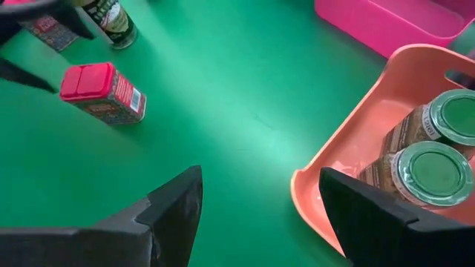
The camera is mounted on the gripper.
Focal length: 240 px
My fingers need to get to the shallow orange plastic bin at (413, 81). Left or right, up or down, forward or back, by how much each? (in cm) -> Right 17.7 cm / up 1.9 cm / forward 17.0 cm.
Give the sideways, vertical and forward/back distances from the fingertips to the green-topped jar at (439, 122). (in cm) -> Right 13.2 cm / up 0.4 cm / forward 6.9 cm.
